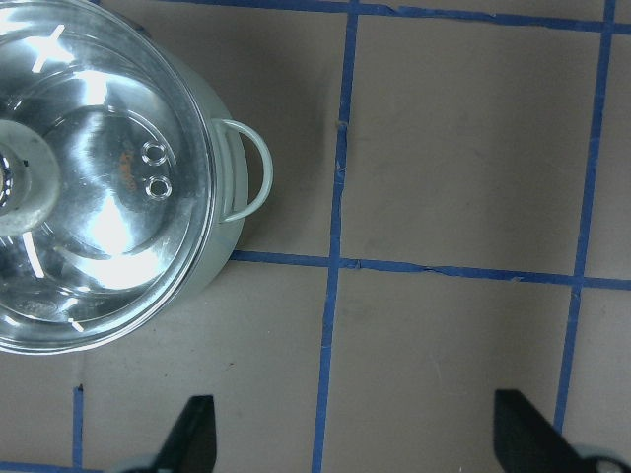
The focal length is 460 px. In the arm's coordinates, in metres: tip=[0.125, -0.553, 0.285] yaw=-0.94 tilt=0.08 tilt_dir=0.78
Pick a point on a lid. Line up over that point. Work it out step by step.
Lid: pixel (105, 163)
Spot straight below the gripper: (335, 287)
Offset right in the picture ≈ -0.182 m
Offset up in the picture ≈ 0.115 m
Picture right, in the arm's axes = (cos(yaw), sin(yaw)) = (cos(-0.94), sin(-0.94)) = (0.590, -0.808)
Picture up, in the arm's axes = (-sin(yaw), cos(yaw)) = (0.808, 0.590)
Move = offset right × picture right + offset up × picture up = -0.182 × (0.590, -0.808) + 0.115 × (0.808, 0.590) = (-0.014, 0.215) m
Target = tip + move = (0.125, -0.553) + (-0.014, 0.215) = (0.111, -0.338) m
Distance to move = √((-0.014)² + 0.215²) = 0.215 m
Already lined up (within 0.02 m)? 0.215 ≥ 0.02, so no
